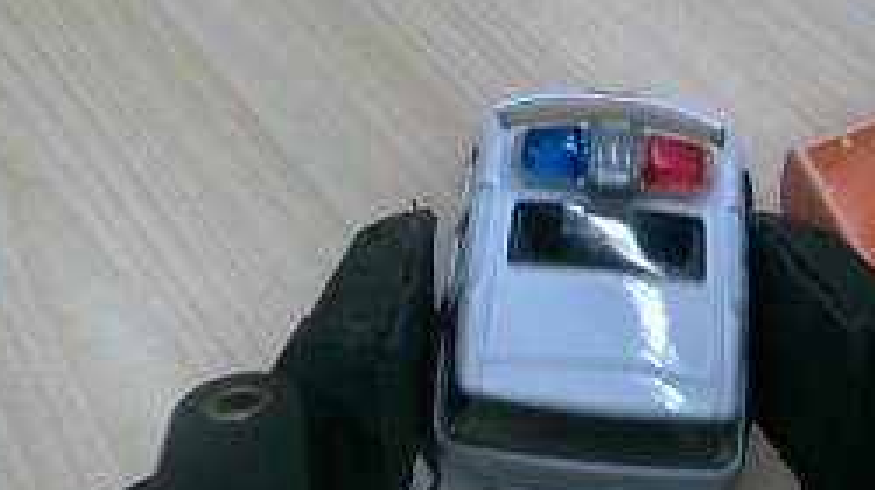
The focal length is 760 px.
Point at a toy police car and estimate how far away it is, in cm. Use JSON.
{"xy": [589, 407], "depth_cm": 7.6}
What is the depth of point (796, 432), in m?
0.08
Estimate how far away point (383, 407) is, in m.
0.07
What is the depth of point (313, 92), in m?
0.14
